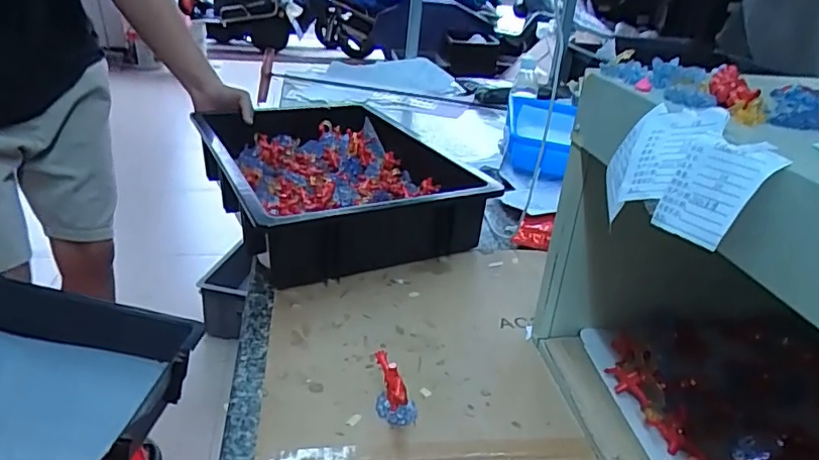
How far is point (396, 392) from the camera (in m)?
0.45
